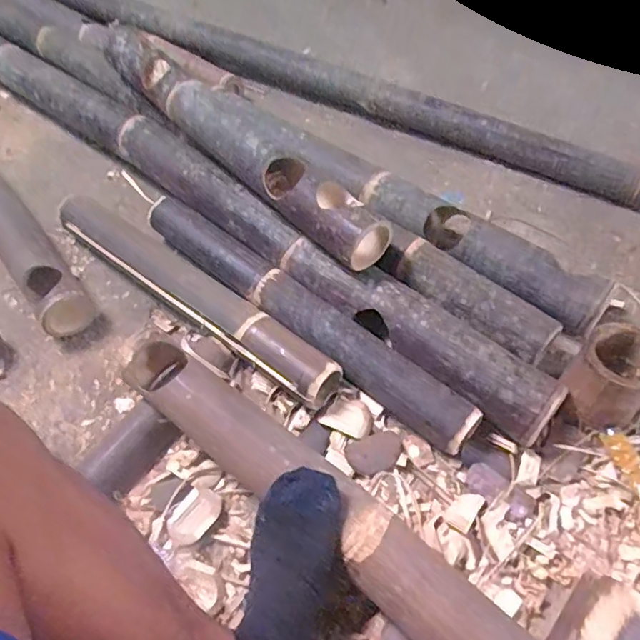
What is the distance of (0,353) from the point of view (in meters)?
0.779

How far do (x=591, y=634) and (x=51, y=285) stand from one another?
0.782 m

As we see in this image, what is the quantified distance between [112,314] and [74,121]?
1.494 feet

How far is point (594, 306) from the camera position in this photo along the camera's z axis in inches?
26.50

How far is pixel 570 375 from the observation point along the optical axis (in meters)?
0.628

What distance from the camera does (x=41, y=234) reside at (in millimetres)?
951

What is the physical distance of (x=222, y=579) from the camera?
583 millimetres

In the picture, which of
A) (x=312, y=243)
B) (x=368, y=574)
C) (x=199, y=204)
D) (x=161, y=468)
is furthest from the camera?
(x=199, y=204)

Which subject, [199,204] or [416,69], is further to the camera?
[416,69]

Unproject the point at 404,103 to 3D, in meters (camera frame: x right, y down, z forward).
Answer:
(0.151, -0.387, 0.974)

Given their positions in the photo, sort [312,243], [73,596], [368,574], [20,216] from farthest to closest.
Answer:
[20,216] > [312,243] > [368,574] > [73,596]

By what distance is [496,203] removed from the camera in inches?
35.22

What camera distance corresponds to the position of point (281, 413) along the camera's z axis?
2.319 ft

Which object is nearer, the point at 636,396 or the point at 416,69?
the point at 636,396

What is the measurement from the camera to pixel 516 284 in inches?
28.84

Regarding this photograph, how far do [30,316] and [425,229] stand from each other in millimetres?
618

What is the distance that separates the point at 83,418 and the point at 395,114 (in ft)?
2.397

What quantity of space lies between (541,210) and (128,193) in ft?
2.322

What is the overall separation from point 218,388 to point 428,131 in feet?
2.107

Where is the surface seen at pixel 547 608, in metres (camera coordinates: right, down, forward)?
(0.233, 0.295, 0.559)

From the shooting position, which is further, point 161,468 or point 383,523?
point 161,468

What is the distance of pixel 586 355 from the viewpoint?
0.612 m

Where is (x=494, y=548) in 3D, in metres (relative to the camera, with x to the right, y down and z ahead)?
(0.186, 0.243, 0.582)
